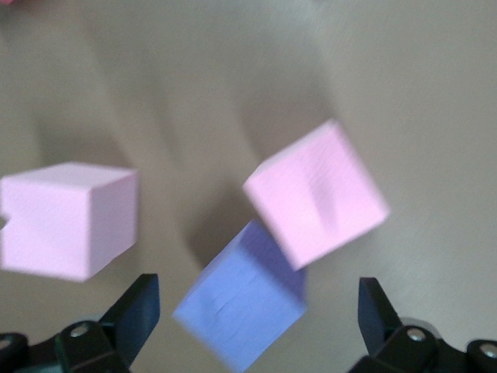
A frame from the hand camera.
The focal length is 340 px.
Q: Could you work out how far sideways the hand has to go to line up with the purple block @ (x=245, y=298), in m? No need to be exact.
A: Left 0.01 meters
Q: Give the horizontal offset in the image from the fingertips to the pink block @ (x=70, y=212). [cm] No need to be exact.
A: Left 12 centimeters
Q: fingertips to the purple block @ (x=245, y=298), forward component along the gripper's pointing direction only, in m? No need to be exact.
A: Around 0.04 meters
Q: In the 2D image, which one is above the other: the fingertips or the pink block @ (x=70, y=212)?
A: The pink block @ (x=70, y=212)
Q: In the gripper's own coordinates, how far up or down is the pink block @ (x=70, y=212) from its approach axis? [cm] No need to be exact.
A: Up 3 centimeters
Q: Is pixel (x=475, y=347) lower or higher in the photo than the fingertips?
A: Lower
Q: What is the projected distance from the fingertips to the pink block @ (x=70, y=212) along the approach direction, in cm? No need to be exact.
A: Around 5 centimeters
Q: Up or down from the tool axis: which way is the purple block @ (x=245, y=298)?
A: Down
